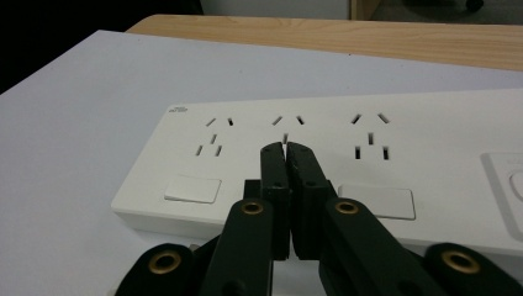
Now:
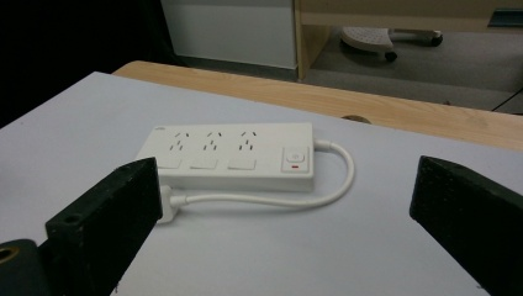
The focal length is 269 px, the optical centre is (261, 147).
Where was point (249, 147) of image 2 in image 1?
[381, 152]
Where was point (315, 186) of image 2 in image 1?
out of view
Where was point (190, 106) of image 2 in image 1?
[231, 69]
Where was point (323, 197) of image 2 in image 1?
out of view
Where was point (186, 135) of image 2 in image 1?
[229, 121]
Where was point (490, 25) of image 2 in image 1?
out of view
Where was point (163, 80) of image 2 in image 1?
[189, 36]
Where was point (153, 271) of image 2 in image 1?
out of view
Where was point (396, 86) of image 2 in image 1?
hidden
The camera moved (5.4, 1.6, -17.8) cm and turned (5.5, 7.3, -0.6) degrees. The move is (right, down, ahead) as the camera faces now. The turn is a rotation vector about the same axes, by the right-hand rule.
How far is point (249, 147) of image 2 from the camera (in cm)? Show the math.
Match in image 1: (381, 152)
Lens distortion: small
With the camera's turn undone = (381, 152) rotated by (-5.5, -7.3, 0.6) degrees = (342, 178)
Shift in x = 342 - 249 = 93 px
Pixels from centre = 342 - 261 = 81 px
Depth = (focal length * move right - pixels from centre * move ahead) / shift = (269 * 5.4 - 81 * (-17.8)) / 93 = (1452.6 - (-1441.8)) / 93 = 2894.4 / 93 = 31.1 cm
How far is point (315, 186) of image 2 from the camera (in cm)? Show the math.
Match in image 1: out of view, so can't triangulate
Depth ≈ 28.8 cm
